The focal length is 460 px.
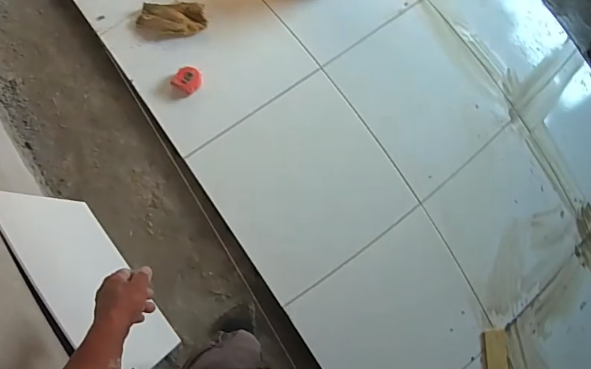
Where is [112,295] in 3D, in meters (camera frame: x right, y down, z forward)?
(-0.227, 0.145, 0.541)

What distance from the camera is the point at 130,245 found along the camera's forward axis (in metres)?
1.267

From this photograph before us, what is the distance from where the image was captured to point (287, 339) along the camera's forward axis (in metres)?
1.231

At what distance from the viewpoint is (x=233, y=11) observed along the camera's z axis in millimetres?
1388

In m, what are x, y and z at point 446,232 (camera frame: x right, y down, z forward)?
(0.464, 0.143, 1.337)

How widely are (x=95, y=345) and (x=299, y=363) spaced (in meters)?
0.872

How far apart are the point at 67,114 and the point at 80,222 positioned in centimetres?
37.5

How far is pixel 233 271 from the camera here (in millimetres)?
1259

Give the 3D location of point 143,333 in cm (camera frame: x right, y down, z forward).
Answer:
(-35.2, 36.4, 102.9)

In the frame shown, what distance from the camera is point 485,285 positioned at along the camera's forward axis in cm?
131.4

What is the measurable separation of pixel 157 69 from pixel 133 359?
85.0 centimetres

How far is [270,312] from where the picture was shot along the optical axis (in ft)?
4.064

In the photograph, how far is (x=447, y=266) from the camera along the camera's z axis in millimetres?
1319

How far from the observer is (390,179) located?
133.3 cm

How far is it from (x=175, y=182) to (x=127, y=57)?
1.401 feet

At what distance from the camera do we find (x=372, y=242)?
1.309m

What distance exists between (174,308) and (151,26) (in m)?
0.870
